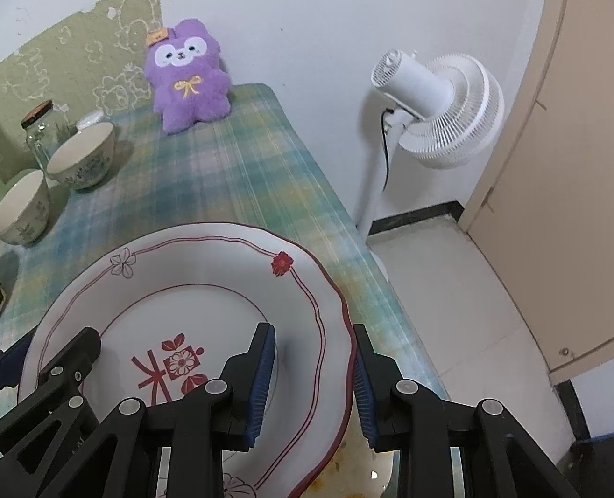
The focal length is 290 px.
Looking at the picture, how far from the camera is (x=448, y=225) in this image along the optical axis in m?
1.258

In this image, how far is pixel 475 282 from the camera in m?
1.081

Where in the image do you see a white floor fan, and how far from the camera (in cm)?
[442,113], 49.6 cm

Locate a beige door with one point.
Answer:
(592,173)

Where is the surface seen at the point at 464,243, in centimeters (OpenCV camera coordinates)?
(73.4, -3.0, 119.8)

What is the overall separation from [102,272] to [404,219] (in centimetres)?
120.4

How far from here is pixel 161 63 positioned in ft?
1.180

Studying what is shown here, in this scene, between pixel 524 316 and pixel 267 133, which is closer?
pixel 267 133

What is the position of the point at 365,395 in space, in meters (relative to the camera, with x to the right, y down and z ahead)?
(0.018, 0.045, 0.080)

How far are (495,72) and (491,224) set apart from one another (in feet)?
2.102

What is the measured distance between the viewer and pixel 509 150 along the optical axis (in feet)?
2.754

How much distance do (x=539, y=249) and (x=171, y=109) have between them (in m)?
1.211

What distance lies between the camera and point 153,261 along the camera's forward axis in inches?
6.07

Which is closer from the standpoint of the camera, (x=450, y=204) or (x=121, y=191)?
(x=121, y=191)

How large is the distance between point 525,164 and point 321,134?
76.0 centimetres

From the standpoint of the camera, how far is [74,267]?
0.264 meters

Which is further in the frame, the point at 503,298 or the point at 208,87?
the point at 503,298

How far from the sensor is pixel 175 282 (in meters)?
0.157

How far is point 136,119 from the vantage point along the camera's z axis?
46.0 cm
